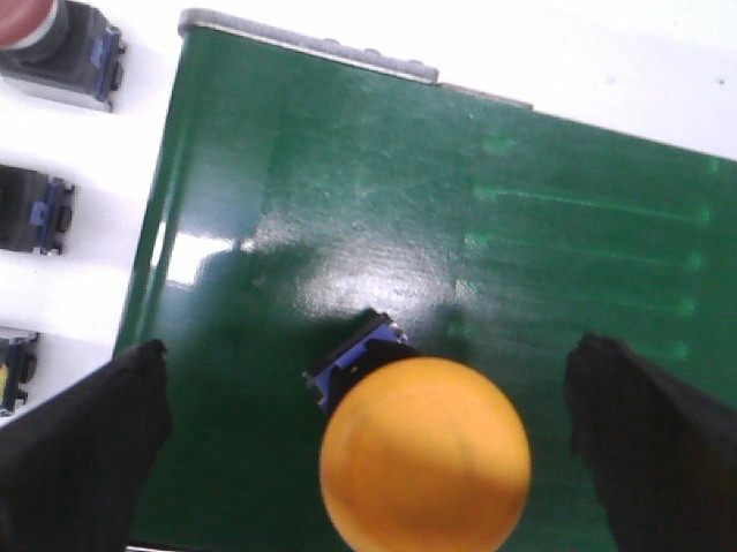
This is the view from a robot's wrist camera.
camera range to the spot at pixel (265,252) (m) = 0.17
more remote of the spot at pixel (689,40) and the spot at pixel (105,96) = spot at pixel (689,40)
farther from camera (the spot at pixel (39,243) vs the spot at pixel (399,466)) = spot at pixel (39,243)
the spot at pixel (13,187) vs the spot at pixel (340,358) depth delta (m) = 0.03
